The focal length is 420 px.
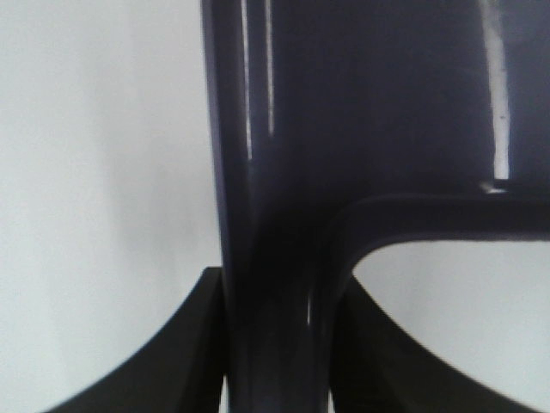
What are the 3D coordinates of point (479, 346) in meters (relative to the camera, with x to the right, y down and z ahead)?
(0.091, 0.070, 0.188)

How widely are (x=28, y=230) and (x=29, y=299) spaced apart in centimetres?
3.3

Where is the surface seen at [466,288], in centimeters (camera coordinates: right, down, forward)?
(8.3, 4.3, 18.3)

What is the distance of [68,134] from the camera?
17.7cm

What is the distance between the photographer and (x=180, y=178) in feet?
0.59

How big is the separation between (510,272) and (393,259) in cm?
4.9

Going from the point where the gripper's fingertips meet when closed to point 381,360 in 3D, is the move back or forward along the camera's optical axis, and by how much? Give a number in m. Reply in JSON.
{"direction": "back", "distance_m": 0.047}

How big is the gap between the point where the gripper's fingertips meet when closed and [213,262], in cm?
7.0

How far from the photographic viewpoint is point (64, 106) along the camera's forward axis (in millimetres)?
174

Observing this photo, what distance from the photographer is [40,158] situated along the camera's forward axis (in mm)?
180

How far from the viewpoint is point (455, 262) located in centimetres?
18.1

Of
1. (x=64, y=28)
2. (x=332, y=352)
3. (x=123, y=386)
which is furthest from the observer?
(x=64, y=28)

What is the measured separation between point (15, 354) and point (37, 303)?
3.0 centimetres

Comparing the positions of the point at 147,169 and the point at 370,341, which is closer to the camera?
the point at 370,341

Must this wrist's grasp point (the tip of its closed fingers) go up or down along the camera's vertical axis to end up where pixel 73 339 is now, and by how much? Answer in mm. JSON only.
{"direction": "down", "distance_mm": 38}

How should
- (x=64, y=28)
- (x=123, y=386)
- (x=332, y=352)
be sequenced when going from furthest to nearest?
(x=64, y=28) → (x=332, y=352) → (x=123, y=386)

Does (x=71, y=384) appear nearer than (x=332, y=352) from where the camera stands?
No

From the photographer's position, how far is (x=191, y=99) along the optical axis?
0.562 feet

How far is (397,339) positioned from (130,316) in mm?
145

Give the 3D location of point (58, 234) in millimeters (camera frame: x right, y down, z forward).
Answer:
(-94, 20, 187)

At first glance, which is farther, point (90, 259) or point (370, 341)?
point (90, 259)

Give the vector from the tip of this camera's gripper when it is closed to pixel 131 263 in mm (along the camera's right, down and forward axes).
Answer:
(-63, 2, 67)

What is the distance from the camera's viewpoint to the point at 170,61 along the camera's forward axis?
16.9 centimetres

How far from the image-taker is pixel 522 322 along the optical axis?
18.5 centimetres

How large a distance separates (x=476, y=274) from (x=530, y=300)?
0.086 feet

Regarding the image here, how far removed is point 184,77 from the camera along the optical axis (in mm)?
170

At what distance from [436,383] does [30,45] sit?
0.18 m
